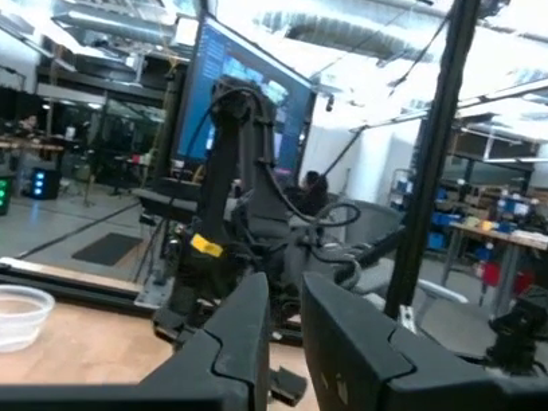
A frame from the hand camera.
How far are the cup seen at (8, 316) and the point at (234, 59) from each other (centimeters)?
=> 104.4cm.
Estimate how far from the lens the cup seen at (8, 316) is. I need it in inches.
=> 19.4in.
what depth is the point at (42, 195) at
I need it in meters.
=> 5.586m.
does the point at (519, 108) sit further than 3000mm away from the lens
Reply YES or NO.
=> YES.
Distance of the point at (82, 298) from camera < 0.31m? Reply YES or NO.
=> NO.
